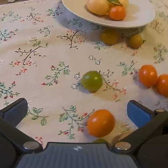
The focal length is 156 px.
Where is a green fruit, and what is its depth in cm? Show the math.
Position in the image: (92, 81)
Endpoints: (83, 75), (101, 87)
Size in the image = √((101 - 83)² + (87 - 75)²) = 22 px
True size ≈ 3.0 cm
Depth = focal length · true size / size in the image = 156 · 3.0 / 22 = 21.3 cm
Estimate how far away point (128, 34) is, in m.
0.299
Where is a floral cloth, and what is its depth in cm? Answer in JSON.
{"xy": [31, 51], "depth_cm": 26.3}
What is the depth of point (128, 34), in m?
0.300
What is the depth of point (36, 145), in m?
0.061
